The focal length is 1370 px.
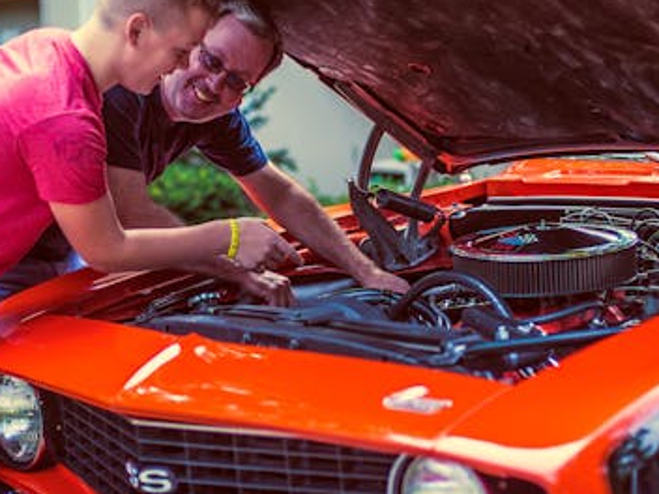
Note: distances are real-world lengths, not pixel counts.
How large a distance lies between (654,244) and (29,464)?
1586mm

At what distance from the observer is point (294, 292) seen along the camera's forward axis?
11.1 ft

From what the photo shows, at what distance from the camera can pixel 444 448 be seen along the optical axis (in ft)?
6.37

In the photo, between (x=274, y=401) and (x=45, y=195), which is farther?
(x=45, y=195)

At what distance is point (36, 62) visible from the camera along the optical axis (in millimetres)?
2708

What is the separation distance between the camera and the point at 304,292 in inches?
135

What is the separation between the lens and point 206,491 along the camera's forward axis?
7.85 feet

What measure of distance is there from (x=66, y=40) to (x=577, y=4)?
3.45 feet

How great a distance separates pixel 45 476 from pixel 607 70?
1515mm

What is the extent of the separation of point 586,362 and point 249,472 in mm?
606

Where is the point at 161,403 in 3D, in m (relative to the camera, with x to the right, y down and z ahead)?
(-0.28, 0.26, 2.30)

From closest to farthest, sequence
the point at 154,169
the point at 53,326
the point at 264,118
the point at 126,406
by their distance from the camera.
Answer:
1. the point at 126,406
2. the point at 53,326
3. the point at 154,169
4. the point at 264,118

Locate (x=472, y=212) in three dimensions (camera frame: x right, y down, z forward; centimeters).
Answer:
(40, -10, 378)

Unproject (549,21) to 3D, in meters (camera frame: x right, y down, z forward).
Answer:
(0.48, -0.50, 2.98)

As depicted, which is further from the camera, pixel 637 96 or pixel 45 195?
pixel 637 96

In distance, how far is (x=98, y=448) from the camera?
2.66 metres

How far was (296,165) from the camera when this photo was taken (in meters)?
9.26

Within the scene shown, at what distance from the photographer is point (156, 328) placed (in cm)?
284

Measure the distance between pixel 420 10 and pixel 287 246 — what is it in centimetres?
65

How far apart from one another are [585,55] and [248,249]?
881mm

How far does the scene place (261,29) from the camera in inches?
126

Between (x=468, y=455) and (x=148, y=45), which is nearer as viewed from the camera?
(x=468, y=455)

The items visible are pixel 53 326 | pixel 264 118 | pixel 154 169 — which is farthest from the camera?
pixel 264 118
